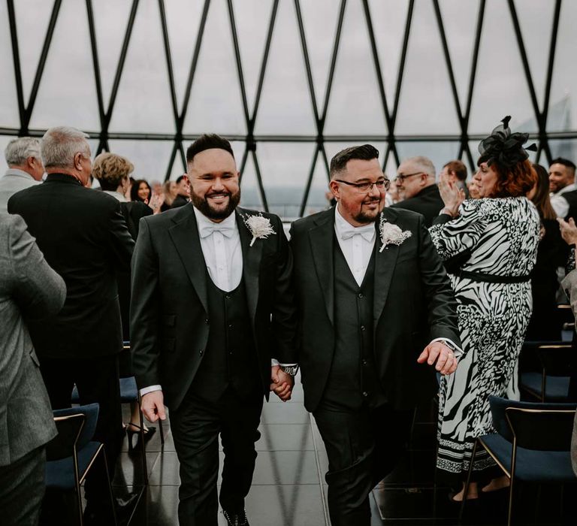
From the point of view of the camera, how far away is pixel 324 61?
1064 cm

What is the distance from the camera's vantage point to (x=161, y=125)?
35.0 feet

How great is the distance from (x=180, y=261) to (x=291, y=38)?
31.1 feet

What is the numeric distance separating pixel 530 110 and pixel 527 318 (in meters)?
9.38

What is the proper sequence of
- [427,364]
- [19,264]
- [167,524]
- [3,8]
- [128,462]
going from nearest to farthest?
[19,264], [427,364], [167,524], [128,462], [3,8]

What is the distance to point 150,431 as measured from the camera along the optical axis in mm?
4129

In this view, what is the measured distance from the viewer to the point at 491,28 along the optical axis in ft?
34.5

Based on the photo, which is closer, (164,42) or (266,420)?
(266,420)

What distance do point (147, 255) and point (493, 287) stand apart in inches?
73.4

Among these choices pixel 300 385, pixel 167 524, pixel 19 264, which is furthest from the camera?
pixel 300 385

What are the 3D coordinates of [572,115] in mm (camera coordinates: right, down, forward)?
(5713, -2974, 10617)

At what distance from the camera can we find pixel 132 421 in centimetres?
408

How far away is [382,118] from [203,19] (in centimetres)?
404

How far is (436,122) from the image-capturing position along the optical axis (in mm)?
10922

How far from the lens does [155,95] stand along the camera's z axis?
1056cm

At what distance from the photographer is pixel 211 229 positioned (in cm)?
230

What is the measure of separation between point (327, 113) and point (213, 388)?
9351 millimetres

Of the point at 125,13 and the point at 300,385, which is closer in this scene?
the point at 300,385

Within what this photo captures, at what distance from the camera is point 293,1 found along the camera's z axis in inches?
408

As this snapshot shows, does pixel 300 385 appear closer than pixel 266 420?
No

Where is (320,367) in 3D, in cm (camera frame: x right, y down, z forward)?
(14, 45, 225)

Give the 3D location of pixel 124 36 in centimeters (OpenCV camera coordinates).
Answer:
(-317, -438, 1018)

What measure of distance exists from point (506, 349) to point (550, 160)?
9.24 meters
